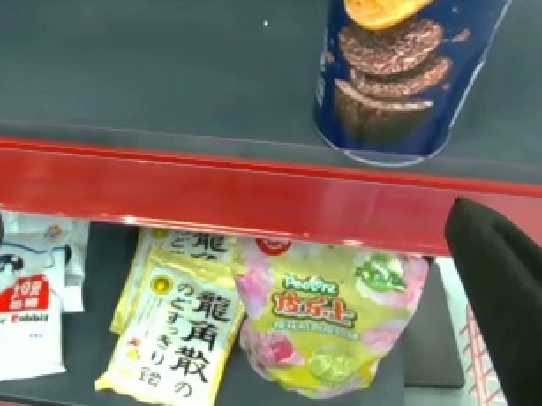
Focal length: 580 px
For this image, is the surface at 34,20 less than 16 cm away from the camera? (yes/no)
no
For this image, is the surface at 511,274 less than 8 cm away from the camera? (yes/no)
no
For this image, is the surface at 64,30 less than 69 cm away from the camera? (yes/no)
yes
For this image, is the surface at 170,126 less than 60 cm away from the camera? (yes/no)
yes
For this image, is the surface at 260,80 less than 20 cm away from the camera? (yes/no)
no
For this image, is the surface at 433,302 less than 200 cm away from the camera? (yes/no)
yes
